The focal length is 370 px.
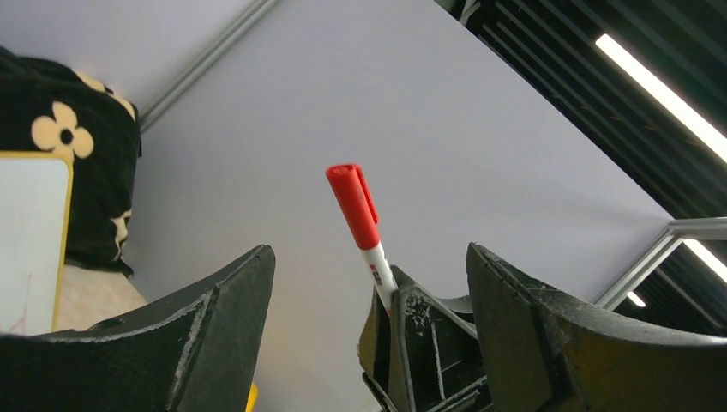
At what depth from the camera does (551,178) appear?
810 mm

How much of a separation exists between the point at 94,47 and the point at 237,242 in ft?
1.521

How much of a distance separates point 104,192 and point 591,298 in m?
0.974

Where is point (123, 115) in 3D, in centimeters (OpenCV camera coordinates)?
(-47.1, -17.3, 70.2)

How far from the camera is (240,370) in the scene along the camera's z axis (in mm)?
111

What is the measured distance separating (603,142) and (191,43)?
2.913m

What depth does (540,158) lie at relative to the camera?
0.815 m

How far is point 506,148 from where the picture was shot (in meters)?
0.821

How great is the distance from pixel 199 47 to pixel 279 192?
39.4 cm

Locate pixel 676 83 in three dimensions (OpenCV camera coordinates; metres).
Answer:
(1.611, -0.641, 1.919)

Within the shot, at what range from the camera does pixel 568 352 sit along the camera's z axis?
0.072 meters

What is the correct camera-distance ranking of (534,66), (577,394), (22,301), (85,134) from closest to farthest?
(577,394), (22,301), (85,134), (534,66)

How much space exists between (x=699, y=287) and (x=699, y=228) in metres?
3.351

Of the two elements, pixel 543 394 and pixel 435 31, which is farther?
pixel 435 31

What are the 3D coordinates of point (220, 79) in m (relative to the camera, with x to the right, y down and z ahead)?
(-0.355, -0.301, 0.877)

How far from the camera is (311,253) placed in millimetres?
834

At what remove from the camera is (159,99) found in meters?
0.866

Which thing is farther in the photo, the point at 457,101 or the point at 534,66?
the point at 534,66

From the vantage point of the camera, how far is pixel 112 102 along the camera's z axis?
0.689 m

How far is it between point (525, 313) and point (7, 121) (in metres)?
0.622

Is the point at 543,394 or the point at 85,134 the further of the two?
the point at 85,134

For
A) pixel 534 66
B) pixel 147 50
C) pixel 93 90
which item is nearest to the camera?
pixel 93 90

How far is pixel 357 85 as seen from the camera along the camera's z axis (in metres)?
0.854
